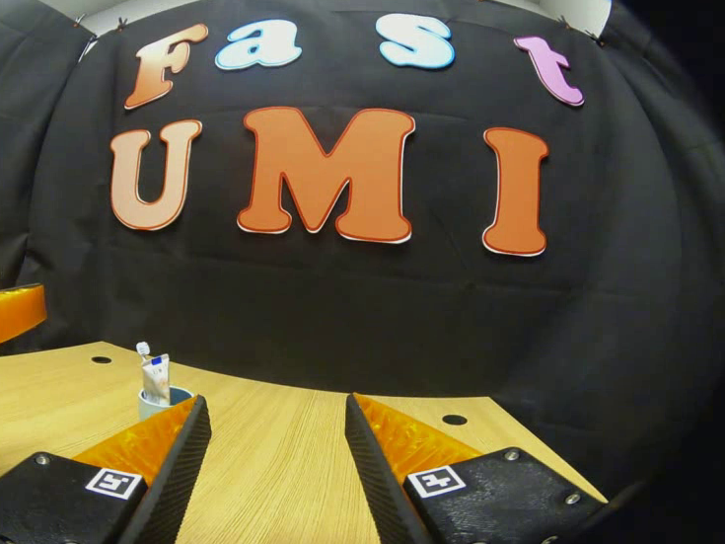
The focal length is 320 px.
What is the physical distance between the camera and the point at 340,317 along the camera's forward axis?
2.158 ft

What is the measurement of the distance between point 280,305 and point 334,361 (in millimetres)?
185

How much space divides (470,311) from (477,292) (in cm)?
4.7

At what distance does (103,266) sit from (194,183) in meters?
0.392

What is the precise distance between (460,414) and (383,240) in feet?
1.476

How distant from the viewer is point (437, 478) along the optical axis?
0.073 m

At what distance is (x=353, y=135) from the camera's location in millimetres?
622

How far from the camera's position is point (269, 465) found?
0.369m

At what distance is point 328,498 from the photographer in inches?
12.10

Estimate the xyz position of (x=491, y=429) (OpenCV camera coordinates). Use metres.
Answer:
(0.286, 0.347, 0.526)

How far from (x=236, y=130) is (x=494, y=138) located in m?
0.591

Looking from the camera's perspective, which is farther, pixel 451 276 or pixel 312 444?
pixel 451 276

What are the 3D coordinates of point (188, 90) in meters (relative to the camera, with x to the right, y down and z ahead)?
(-0.420, -0.559, 0.616)

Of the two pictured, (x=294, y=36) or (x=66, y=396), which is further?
(x=294, y=36)

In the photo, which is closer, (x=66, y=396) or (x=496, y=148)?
(x=66, y=396)

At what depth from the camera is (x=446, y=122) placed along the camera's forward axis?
61.4 centimetres

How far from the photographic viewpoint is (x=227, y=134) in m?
0.627

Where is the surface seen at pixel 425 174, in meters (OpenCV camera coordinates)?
(0.141, -0.223, 0.623)

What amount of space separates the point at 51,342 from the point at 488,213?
1.221 metres

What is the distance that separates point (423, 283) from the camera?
2.117 ft

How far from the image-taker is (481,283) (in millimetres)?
642
